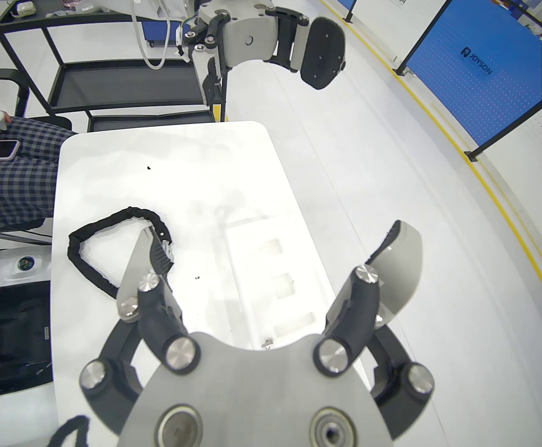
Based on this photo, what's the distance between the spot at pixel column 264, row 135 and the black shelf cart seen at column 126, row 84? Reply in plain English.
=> Approximately 83.6 cm.
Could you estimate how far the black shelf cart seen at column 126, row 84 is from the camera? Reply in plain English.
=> Its depth is about 95.7 cm.
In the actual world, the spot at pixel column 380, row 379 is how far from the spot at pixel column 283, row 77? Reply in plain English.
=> Looks like 228.5 cm.
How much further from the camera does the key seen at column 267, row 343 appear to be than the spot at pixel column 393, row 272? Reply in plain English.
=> My estimate is 31.6 cm.
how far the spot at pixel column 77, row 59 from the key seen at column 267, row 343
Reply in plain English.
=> The distance is about 247.5 cm.
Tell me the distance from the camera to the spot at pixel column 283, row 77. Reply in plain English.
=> That's 189.1 cm.
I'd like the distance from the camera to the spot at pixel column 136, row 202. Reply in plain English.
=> 49.4 cm from the camera.
